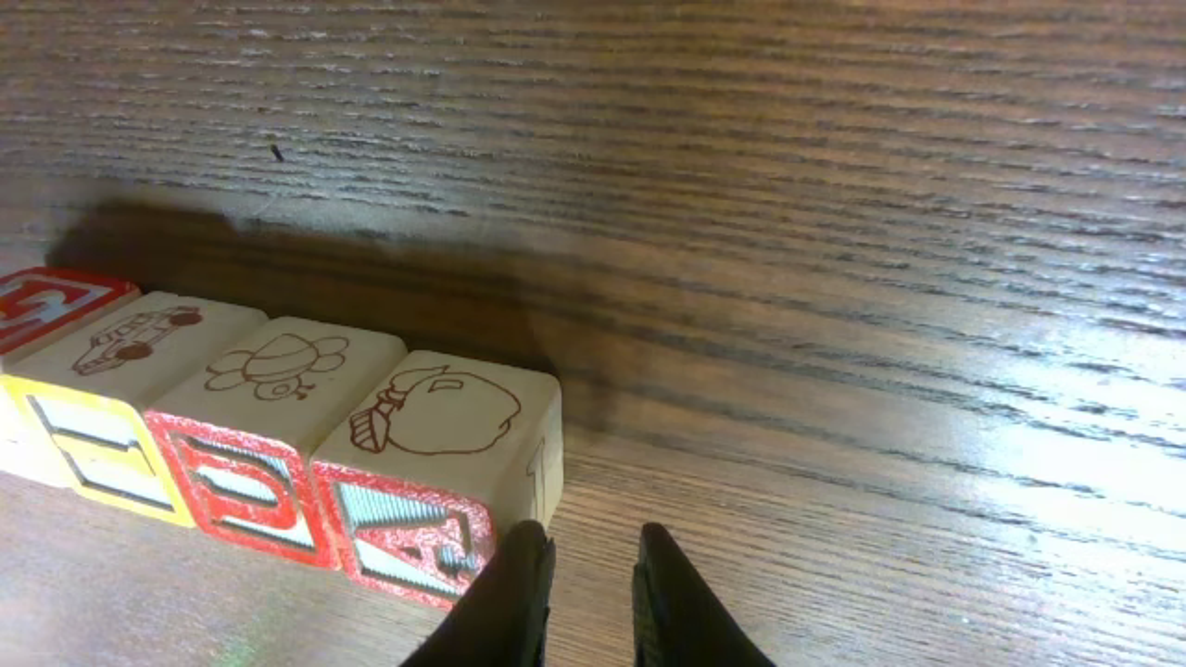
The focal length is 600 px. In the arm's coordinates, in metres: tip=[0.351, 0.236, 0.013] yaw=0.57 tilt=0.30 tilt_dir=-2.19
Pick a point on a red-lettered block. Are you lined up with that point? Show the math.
Red-lettered block: at (241, 423)
Spot straight below the gripper: (619, 460)
Offset right in the picture: about -0.054 m
Offset up in the picture: about 0.018 m
Picture right, in the arm's axes = (cos(yaw), sin(yaw)) = (cos(0.57), sin(0.57)) = (0.842, 0.540)
Picture up, in the arm's axes = (-sin(yaw), cos(yaw)) = (-0.540, 0.842)
Move = offset right * picture right + offset up * picture up = -0.054 * (0.842, 0.540) + 0.018 * (-0.540, 0.842) = (-0.055, -0.014) m
Goal = tip + move = (0.351, 0.236) + (-0.055, -0.014) = (0.296, 0.222) m
Distance to move = sqrt((-0.055)^2 + (-0.014)^2) = 0.057 m
Lined up (within 0.02 m)? 0.057 >= 0.02, so no
